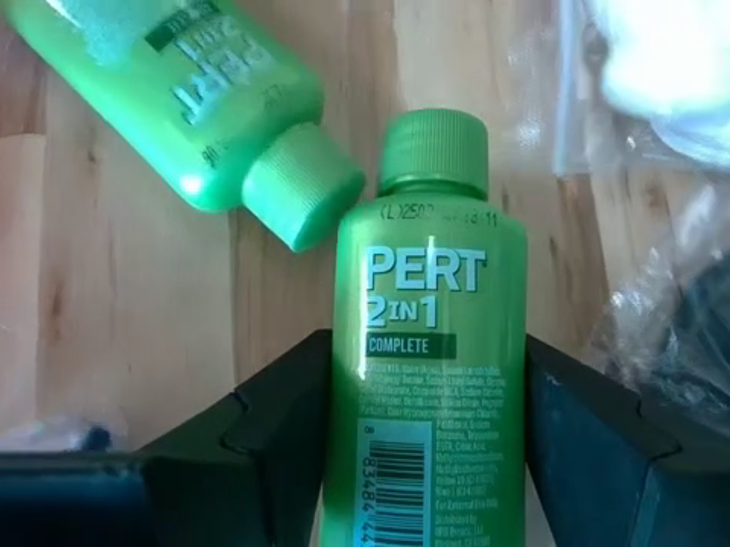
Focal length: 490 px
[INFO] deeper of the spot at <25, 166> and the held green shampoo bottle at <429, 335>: spot at <25, 166>
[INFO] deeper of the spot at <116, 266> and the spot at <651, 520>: spot at <116, 266>
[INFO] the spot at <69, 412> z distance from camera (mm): 103
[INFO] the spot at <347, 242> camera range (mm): 90
